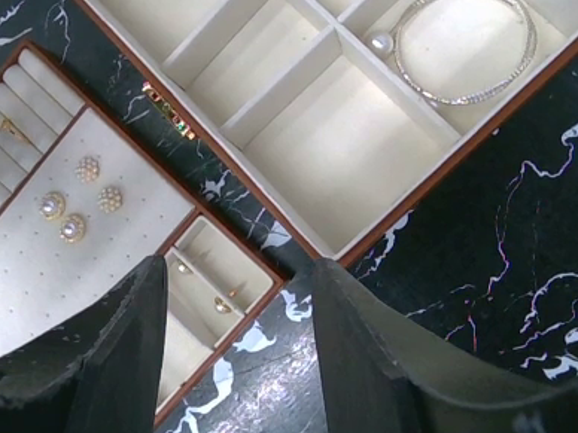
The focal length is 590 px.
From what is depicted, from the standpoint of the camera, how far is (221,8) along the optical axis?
298 mm

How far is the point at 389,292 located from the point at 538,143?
0.108 meters

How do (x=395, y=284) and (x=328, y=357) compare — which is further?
(x=395, y=284)

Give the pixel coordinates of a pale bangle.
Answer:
(461,45)

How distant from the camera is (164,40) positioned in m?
0.337

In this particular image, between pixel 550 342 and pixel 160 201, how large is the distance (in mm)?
213

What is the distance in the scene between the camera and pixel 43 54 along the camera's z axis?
13.33 inches

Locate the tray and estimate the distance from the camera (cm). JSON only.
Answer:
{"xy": [60, 262], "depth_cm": 32.4}

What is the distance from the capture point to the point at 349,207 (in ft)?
1.036

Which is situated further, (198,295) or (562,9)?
(198,295)

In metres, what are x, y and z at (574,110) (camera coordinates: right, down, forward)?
(0.145, -0.054, 0.306)

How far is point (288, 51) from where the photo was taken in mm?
326

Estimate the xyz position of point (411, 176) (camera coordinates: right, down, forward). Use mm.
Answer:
(64, -21, 311)

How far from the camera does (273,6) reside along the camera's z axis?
32.8 centimetres

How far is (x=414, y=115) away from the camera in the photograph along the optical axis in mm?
298

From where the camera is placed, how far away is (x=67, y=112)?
13.01 inches

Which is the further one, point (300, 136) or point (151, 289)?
point (300, 136)

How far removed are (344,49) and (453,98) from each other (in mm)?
62

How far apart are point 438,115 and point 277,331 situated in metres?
0.143
